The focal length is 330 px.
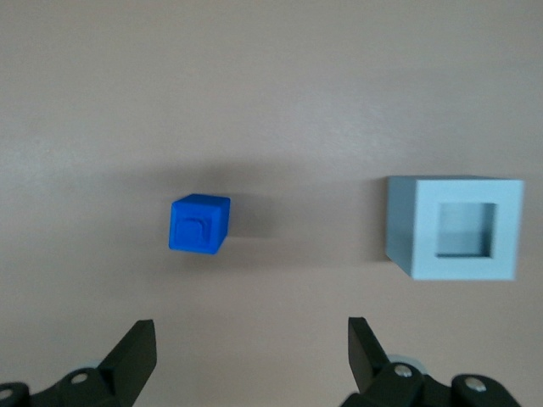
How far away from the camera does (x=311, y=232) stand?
1.222 ft

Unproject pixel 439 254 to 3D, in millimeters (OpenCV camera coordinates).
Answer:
(153, 47, 302)

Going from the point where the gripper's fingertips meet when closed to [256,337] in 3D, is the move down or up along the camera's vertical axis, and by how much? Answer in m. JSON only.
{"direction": "down", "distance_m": 0.107}

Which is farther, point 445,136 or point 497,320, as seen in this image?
point 497,320

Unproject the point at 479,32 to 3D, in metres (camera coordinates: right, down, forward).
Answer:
(0.217, -0.182, 0.343)

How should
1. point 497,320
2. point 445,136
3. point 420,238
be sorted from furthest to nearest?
point 497,320, point 445,136, point 420,238

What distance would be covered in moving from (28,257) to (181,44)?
30.4 centimetres

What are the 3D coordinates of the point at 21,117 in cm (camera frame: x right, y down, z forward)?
(-28.4, -9.7, 36.2)

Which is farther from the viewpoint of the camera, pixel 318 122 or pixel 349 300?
pixel 349 300

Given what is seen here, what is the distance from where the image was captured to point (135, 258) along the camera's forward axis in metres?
0.380

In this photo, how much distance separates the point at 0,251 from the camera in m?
0.382

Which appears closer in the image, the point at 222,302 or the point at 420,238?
the point at 420,238

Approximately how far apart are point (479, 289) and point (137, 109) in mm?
441

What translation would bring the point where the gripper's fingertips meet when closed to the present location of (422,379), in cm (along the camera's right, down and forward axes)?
(5.1, -0.4, -6.4)

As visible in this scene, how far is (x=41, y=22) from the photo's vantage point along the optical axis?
1.149 feet

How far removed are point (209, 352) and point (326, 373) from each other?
0.143 m

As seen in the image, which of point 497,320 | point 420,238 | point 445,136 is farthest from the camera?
point 497,320

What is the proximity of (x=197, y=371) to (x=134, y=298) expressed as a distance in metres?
0.117

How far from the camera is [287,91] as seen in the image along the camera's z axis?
35.4 cm

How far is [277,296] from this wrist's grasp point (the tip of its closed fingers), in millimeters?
234

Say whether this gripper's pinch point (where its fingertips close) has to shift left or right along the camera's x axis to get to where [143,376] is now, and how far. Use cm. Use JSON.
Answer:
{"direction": "left", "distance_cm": 4.2}

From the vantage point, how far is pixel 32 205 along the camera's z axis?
14.75 inches

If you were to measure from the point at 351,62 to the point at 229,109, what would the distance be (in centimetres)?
14.1

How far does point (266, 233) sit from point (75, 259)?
22.8cm

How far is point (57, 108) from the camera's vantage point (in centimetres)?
36.1

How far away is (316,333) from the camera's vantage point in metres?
0.387

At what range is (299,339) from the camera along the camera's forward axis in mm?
388
